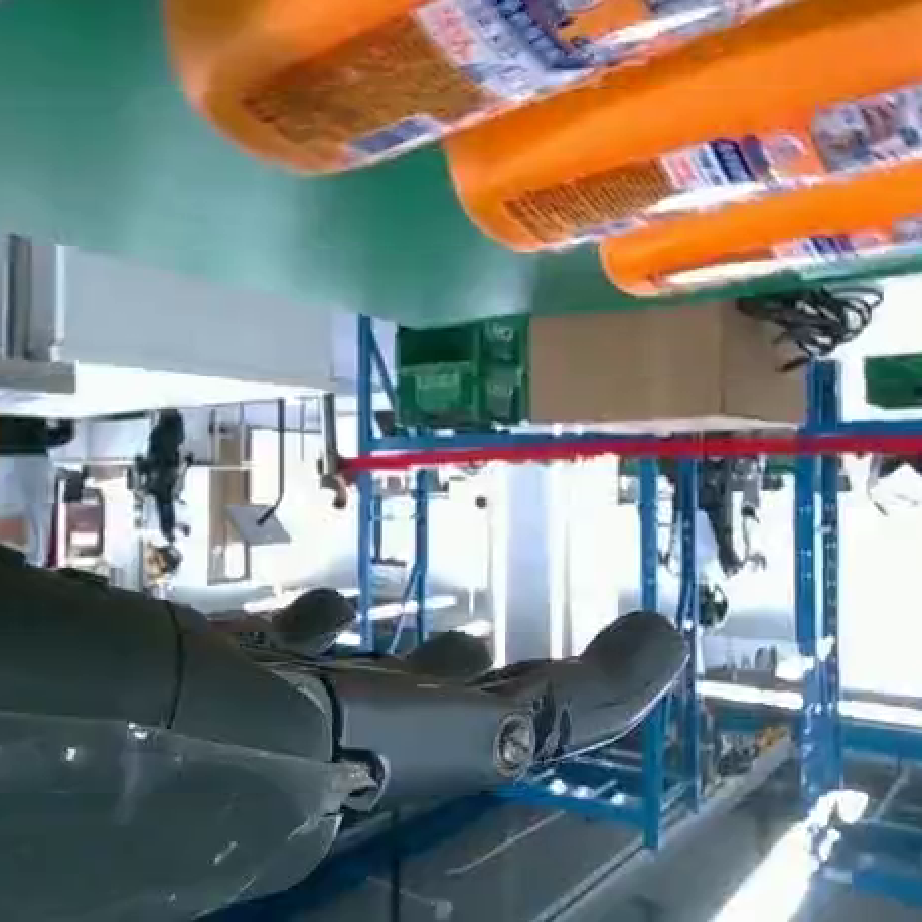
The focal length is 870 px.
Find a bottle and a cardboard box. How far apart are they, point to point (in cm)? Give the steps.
Bottle: pixel (345, 55), depth ≈ 20.8 cm
Cardboard box: pixel (659, 369), depth ≈ 78.0 cm
Offset across the image ≈ 21.3 cm
Depth offset = 78.0 − 20.8 = 57.2 cm
Total distance = √(offset across the image² + depth offset²) = √(21.3² + 57.2²) = 61.0 cm
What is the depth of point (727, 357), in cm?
75.9
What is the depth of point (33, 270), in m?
1.228
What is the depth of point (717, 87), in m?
0.259
